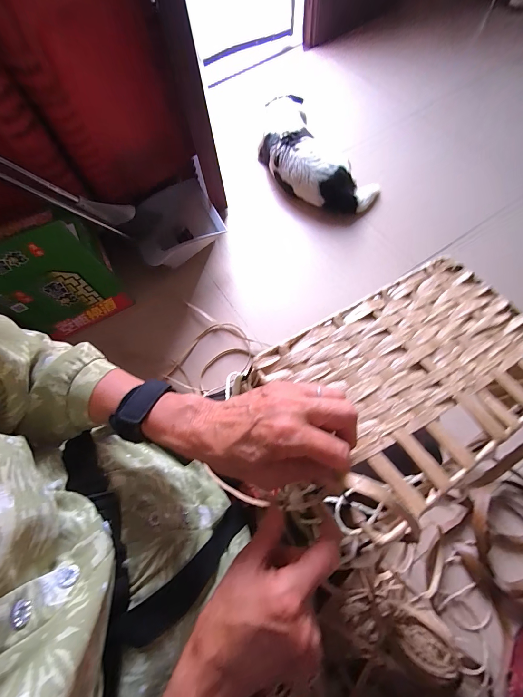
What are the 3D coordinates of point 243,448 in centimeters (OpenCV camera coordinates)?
(-1.3, 7.2, 21.2)

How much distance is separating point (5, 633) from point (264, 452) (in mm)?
163

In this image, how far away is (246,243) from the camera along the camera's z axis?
130.2cm

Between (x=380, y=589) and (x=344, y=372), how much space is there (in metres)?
0.675

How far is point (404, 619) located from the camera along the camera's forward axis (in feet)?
2.011

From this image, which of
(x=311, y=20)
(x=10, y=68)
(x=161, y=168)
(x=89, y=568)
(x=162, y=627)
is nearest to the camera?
(x=89, y=568)

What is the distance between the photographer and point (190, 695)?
7.47 inches

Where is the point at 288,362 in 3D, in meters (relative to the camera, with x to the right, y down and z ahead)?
(0.027, 0.014, 0.289)

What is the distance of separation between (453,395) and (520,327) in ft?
0.430

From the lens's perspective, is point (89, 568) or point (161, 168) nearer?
point (89, 568)

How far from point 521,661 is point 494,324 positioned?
759mm

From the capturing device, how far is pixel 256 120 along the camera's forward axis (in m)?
1.250

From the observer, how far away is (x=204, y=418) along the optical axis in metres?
0.241

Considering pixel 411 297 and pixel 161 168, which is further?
pixel 161 168

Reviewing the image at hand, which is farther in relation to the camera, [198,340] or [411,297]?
[198,340]

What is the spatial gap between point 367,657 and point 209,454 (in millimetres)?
746

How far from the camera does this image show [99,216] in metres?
0.852

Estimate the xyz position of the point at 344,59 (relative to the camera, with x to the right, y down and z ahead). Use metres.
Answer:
(0.412, -1.435, 1.459)

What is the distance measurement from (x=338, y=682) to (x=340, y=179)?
1.390 meters

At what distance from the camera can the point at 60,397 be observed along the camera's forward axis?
0.262 m

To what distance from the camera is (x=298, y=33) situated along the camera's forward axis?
185.1 cm

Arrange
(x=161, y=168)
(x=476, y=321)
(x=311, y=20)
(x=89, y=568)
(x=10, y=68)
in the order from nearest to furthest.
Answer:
1. (x=89, y=568)
2. (x=476, y=321)
3. (x=10, y=68)
4. (x=161, y=168)
5. (x=311, y=20)

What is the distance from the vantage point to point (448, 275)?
14.12 inches
